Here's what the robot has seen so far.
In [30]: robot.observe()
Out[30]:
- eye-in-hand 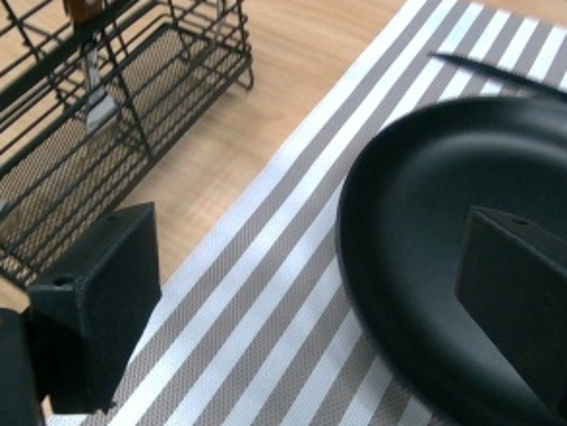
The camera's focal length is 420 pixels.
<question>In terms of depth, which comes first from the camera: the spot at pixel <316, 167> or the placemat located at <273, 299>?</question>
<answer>the placemat located at <273, 299></answer>
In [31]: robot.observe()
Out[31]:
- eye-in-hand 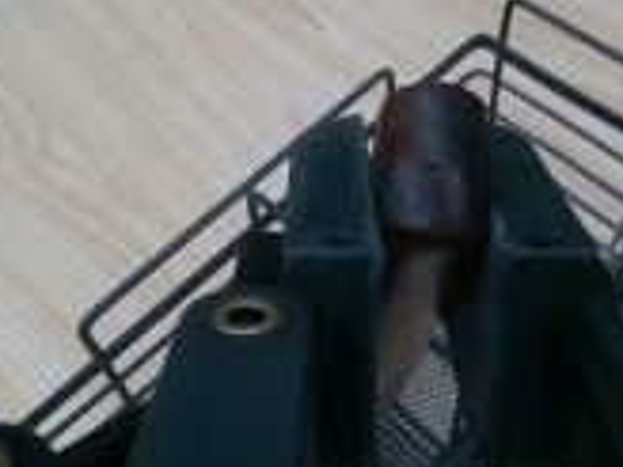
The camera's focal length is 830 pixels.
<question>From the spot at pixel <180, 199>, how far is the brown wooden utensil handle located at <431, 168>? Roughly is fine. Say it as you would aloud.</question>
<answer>thirty-two centimetres</answer>
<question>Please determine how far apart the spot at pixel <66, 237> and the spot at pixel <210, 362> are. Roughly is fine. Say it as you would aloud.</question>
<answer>thirty-four centimetres</answer>
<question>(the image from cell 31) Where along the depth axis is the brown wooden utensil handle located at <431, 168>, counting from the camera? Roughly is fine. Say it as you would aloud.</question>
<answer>nine centimetres</answer>
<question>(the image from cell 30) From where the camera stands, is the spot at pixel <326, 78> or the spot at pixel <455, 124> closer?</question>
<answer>the spot at pixel <455, 124></answer>
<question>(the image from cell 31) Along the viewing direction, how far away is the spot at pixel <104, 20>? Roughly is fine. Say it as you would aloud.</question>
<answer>forty-six centimetres</answer>
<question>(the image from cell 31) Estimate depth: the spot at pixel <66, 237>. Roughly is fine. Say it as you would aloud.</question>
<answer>thirty-nine centimetres</answer>
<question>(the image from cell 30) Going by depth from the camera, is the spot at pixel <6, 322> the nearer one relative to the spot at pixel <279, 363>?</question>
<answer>yes</answer>
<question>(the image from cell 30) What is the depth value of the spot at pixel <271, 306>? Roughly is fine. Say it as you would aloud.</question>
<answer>twenty-three centimetres</answer>
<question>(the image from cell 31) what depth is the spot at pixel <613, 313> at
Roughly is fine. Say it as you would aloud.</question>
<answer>seven centimetres</answer>
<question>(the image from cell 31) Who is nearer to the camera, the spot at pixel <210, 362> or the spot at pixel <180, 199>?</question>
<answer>the spot at pixel <210, 362></answer>
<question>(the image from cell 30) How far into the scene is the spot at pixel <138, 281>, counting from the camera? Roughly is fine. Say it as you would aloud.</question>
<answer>nine centimetres</answer>
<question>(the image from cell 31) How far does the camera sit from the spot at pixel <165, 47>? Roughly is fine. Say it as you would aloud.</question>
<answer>forty-five centimetres</answer>
